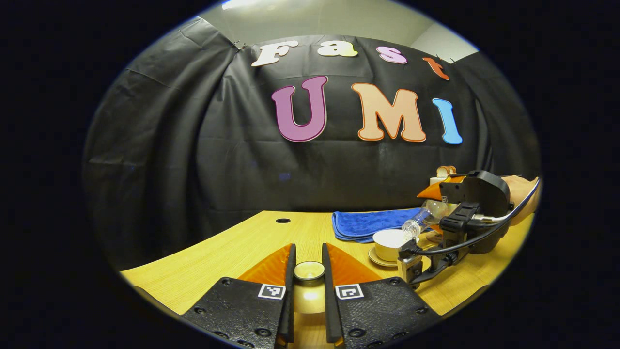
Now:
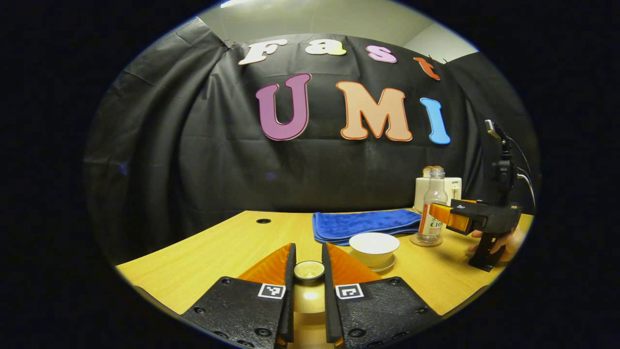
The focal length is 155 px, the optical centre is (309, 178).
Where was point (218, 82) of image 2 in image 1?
[232, 84]
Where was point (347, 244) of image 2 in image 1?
[369, 241]
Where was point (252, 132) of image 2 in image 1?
[269, 133]
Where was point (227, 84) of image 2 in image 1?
[242, 86]
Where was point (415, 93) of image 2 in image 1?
[427, 94]
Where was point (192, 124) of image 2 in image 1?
[208, 125]
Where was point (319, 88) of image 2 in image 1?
[335, 90]
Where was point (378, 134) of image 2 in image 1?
[393, 135]
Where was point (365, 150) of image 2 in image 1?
[381, 151]
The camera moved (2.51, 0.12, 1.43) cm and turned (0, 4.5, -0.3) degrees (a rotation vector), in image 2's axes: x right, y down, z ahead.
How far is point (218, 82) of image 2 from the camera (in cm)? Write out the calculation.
Match in image 1: (232, 84)
Lens distortion: too large to triangulate
Depth ≈ 53.8 cm
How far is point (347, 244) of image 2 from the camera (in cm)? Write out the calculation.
Match in image 1: (369, 241)
Lens distortion: too large to triangulate
Depth ≈ 30.2 cm
